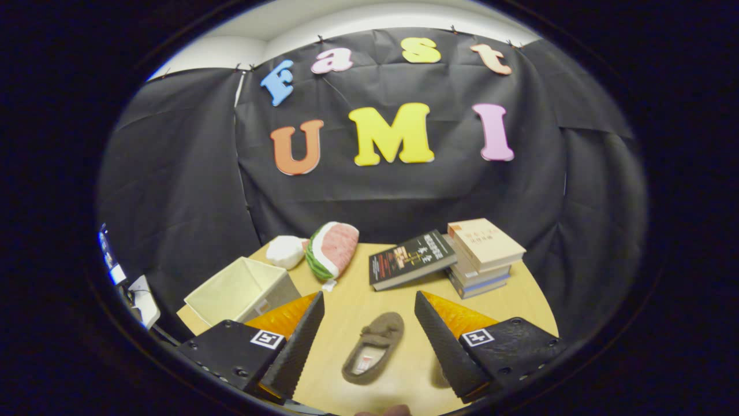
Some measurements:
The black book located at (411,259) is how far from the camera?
52.1 cm.
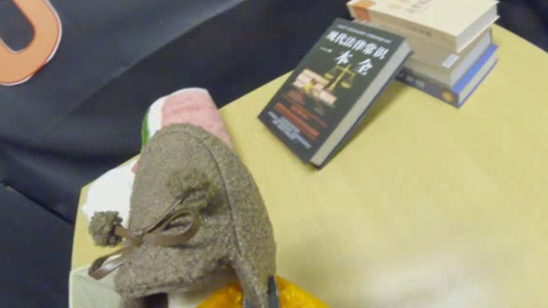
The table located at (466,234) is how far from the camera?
32.5 cm.
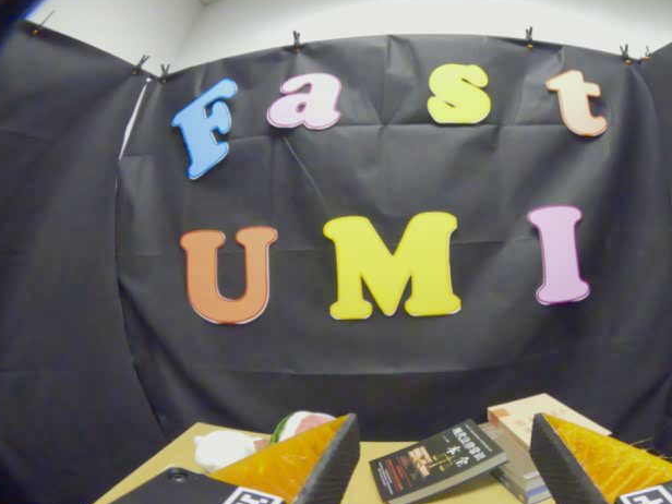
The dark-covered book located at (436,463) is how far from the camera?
54.8 cm.
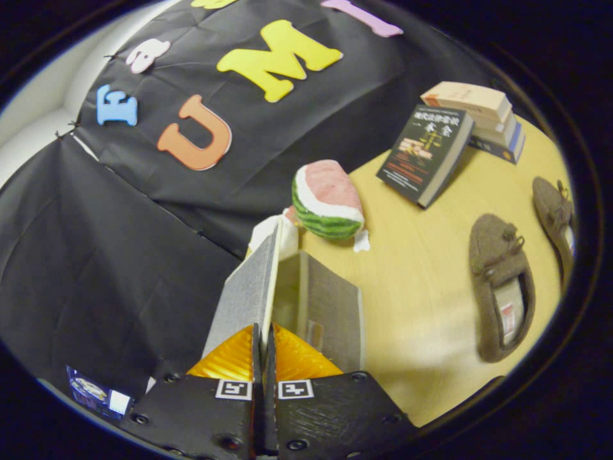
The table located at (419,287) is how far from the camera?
29.4 cm.
